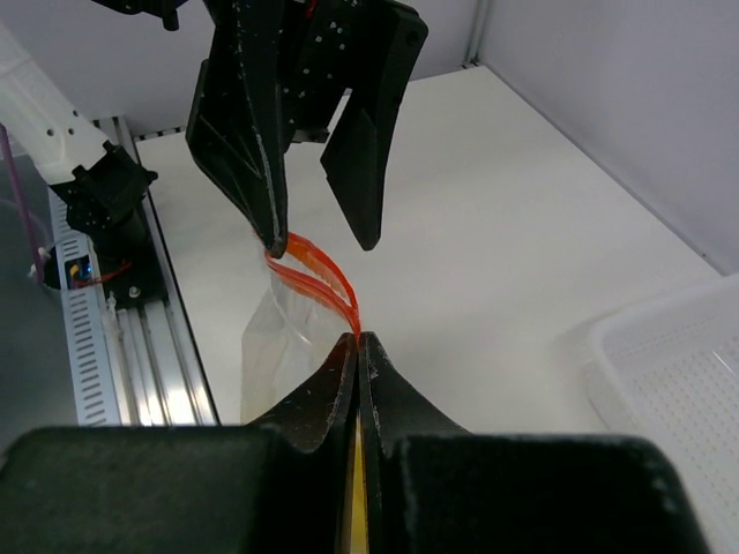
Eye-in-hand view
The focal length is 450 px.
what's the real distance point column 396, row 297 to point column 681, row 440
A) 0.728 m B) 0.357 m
B
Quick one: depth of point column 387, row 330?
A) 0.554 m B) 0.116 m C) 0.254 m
A
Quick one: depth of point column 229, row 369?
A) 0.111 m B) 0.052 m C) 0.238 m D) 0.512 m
D
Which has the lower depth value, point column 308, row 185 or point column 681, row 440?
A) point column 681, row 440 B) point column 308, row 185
A
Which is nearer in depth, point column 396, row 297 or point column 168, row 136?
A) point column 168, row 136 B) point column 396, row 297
B
